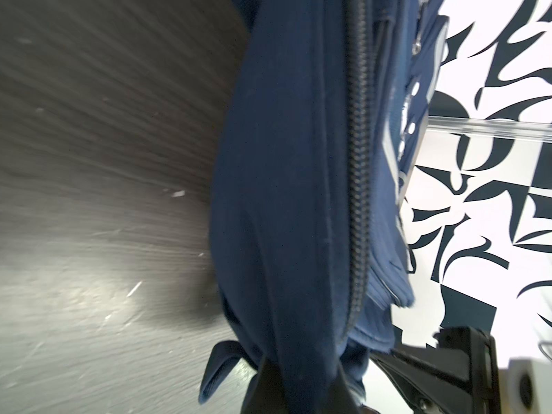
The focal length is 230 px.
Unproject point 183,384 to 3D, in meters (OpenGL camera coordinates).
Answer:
(-0.071, -0.129, -0.192)

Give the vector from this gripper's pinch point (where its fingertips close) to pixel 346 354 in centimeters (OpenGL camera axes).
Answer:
(3.8, -4.0, -5.3)

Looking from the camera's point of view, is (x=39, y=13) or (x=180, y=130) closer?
(x=39, y=13)

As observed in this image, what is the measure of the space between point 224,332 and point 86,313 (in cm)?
11.2

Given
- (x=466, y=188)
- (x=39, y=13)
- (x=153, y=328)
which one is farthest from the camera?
(x=466, y=188)

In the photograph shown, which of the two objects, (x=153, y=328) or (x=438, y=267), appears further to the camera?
(x=438, y=267)

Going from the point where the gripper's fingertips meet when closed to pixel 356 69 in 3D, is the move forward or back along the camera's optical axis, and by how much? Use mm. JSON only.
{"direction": "back", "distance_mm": 40}

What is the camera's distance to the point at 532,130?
596 mm

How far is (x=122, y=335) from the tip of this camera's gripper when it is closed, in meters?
0.11

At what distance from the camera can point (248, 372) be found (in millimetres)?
261

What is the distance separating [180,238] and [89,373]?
78 millimetres

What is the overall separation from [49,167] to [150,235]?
0.05 m

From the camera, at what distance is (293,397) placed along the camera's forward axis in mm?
62

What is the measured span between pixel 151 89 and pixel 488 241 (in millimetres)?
850

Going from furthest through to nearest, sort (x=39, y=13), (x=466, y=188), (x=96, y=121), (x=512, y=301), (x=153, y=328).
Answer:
1. (x=466, y=188)
2. (x=512, y=301)
3. (x=153, y=328)
4. (x=96, y=121)
5. (x=39, y=13)

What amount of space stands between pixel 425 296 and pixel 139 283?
78.8 centimetres

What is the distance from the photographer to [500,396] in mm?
163

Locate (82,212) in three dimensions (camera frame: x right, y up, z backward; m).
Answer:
(-0.088, -0.002, -0.115)

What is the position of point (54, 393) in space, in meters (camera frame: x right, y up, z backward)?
(-0.108, -0.085, -0.128)

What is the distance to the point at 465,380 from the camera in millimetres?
171

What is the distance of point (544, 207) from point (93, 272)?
92.7cm

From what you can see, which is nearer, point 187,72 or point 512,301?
point 187,72

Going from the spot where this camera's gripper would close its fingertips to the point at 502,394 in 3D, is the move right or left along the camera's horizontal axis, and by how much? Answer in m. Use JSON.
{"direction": "right", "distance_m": 0.161}

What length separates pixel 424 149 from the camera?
762 millimetres

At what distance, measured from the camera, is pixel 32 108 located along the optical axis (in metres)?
0.10

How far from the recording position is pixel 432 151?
74.7cm

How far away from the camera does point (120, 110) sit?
115 millimetres
